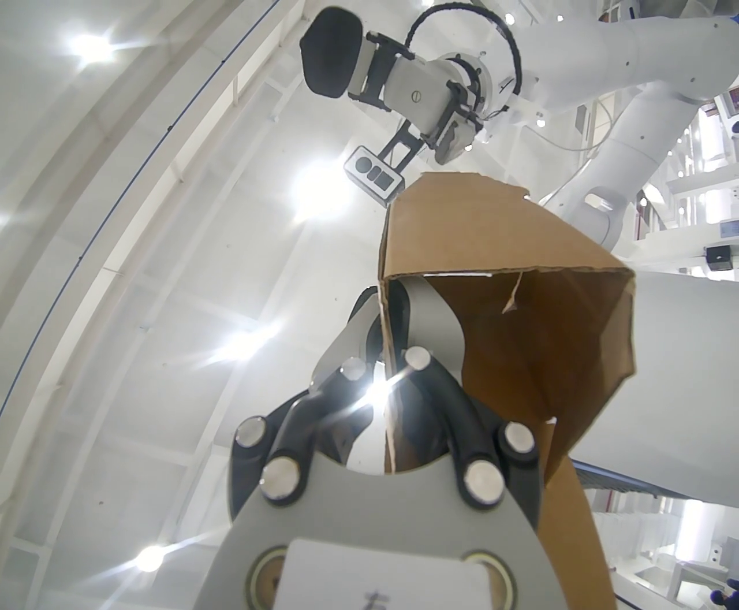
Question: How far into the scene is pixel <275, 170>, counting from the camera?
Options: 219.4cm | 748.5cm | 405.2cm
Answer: 405.2cm

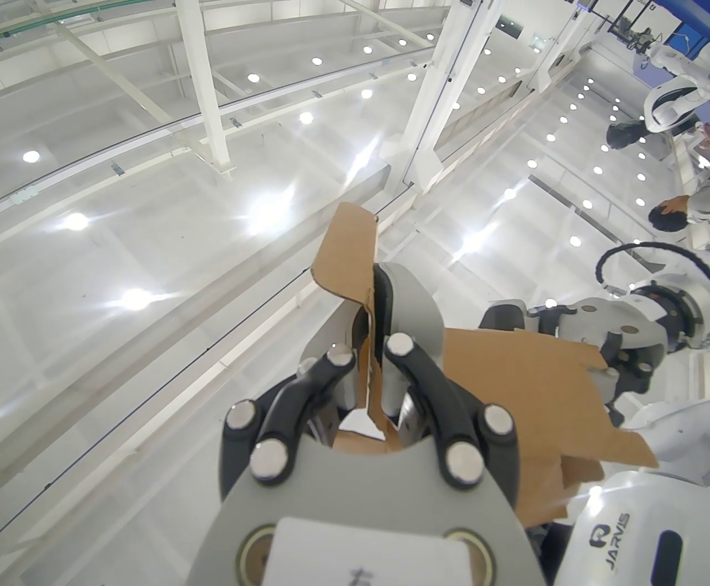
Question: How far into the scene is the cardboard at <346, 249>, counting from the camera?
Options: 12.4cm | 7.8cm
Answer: 12.4cm

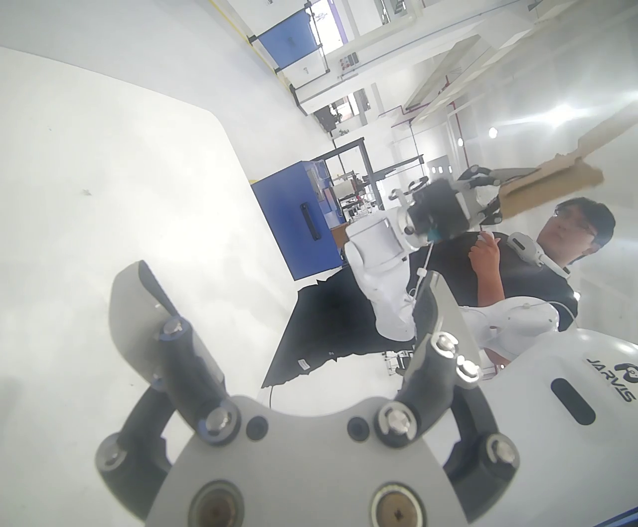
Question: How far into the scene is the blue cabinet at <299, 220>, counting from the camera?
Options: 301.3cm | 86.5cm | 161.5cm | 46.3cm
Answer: 86.5cm

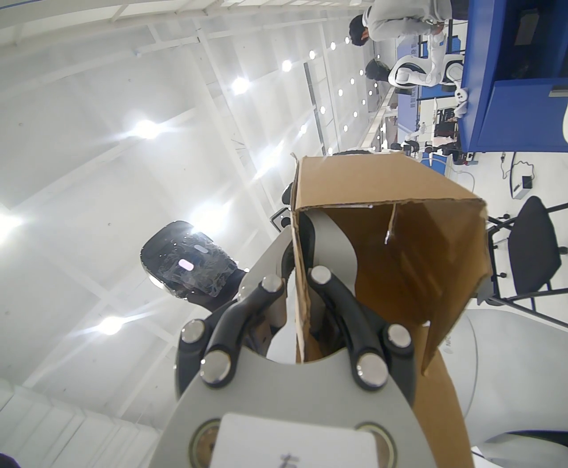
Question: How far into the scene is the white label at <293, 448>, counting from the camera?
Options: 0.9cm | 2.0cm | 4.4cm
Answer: 4.4cm

